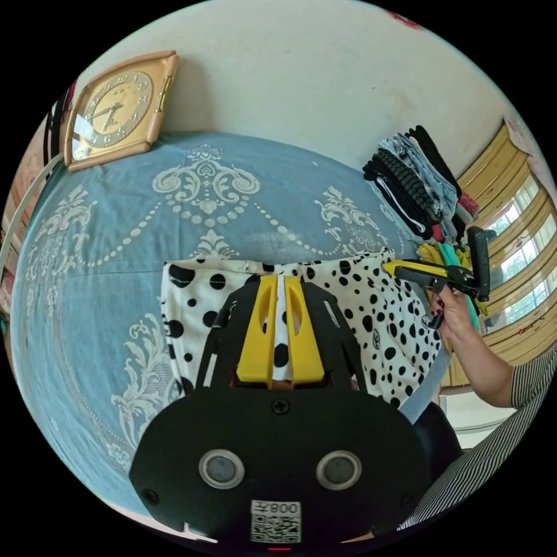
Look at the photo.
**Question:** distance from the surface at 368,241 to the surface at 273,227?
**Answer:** ~0.36 meters

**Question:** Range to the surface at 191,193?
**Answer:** ~0.33 meters

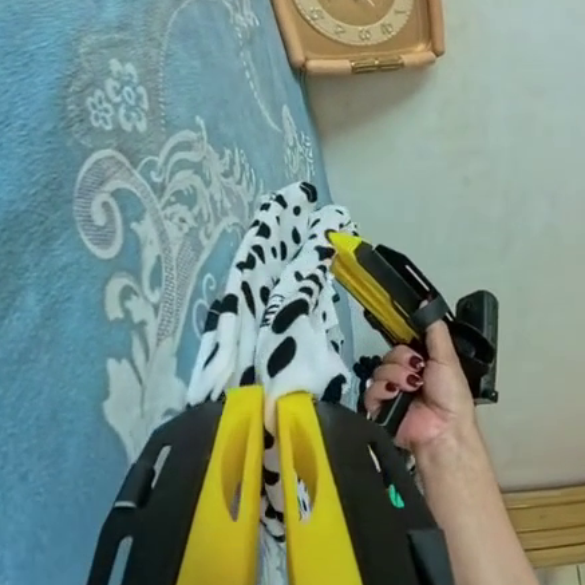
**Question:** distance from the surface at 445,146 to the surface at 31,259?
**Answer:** ~1.28 meters

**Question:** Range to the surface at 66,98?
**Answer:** ~0.16 meters

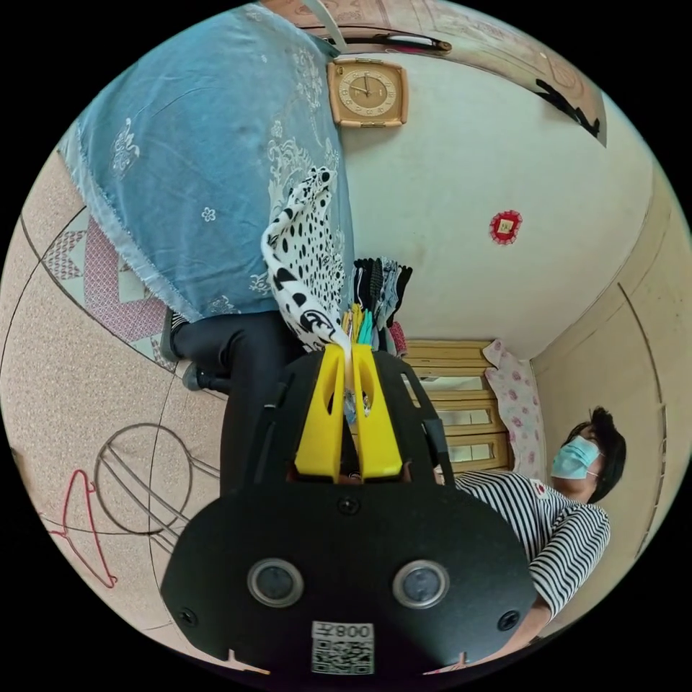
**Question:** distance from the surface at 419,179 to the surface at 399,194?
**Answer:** ~0.20 meters

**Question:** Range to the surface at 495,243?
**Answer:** ~1.39 meters

